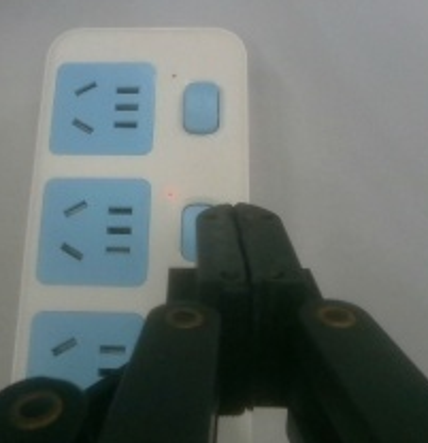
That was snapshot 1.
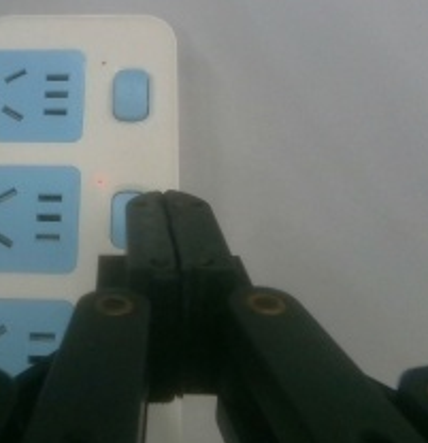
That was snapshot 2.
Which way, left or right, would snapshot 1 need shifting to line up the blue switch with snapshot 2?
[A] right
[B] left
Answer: B
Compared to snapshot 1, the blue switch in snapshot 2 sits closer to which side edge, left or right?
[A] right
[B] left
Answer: B
